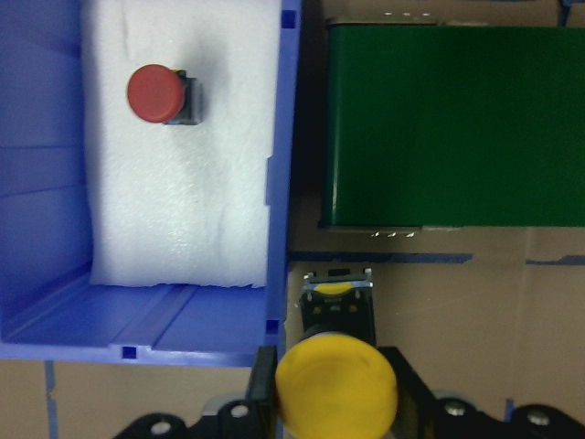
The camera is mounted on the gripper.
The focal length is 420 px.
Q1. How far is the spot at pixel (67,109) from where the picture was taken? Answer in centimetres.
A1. 34.5 cm.

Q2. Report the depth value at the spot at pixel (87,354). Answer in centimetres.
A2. 28.3 cm.

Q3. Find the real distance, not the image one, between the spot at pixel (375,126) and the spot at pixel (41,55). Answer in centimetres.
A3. 25.3 cm.

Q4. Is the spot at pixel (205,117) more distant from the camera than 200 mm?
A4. Yes.

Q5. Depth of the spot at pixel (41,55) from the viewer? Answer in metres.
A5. 0.311 m.

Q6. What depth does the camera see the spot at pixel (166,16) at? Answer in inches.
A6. 13.9 in.

